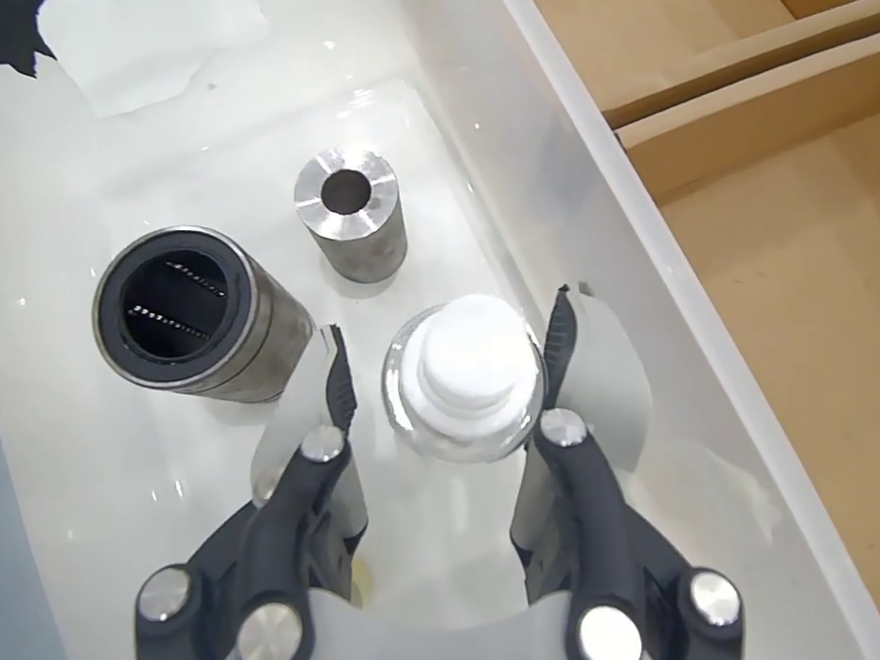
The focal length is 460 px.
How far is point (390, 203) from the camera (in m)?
0.163
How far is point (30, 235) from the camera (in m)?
0.204
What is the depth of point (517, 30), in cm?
12.8
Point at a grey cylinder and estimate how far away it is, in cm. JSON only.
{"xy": [187, 313], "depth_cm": 16.2}
